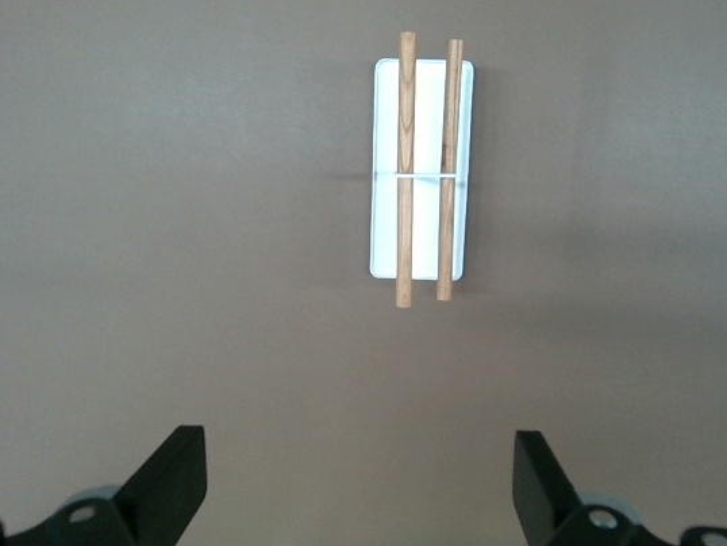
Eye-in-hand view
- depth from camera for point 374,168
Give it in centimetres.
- 58.3 cm
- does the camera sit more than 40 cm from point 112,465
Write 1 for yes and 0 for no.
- 1
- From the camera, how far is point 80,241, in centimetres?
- 63.2 cm
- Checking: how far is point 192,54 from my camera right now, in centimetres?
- 57.9 cm
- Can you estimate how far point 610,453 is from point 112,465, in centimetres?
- 62.4 cm
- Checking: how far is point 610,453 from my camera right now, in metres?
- 0.624 m
